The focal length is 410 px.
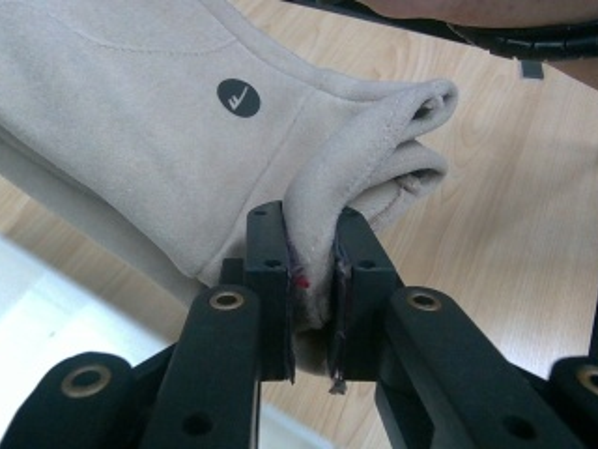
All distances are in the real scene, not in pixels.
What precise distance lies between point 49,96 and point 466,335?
0.13 metres

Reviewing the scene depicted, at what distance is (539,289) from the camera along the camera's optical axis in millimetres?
325

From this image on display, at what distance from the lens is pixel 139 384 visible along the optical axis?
58 mm

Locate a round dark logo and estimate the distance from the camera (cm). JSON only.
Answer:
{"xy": [238, 96], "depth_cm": 16.4}

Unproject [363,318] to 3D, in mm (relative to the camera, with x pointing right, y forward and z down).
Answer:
(12, 80, 18)

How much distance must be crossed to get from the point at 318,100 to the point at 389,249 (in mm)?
198

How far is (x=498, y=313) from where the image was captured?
0.31 metres

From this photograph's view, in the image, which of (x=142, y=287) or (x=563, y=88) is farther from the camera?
(x=563, y=88)

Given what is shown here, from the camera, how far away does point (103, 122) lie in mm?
124

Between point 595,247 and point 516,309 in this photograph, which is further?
point 595,247

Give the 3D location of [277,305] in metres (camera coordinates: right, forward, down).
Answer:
(-0.004, 0.078, 0.016)

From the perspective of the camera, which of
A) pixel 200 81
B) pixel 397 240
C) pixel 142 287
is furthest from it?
pixel 397 240

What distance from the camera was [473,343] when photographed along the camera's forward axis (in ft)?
0.21

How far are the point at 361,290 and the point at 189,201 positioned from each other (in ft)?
0.21

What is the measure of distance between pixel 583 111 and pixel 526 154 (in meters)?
0.10

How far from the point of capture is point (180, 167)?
0.13 m

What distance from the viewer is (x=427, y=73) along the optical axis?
475mm

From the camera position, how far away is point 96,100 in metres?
0.13
